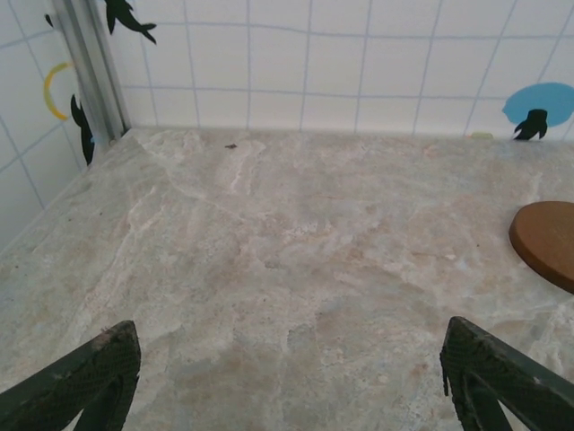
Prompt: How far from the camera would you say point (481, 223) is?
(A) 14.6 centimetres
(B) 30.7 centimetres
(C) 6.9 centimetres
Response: B

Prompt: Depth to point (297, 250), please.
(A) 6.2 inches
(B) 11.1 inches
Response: B

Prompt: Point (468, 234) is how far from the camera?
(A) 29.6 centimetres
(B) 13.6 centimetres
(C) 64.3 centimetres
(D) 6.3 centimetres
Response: A

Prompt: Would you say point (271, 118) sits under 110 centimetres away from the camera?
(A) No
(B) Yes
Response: B

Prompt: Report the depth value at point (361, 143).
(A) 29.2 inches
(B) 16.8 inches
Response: B

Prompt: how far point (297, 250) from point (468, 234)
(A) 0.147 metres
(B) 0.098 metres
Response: A

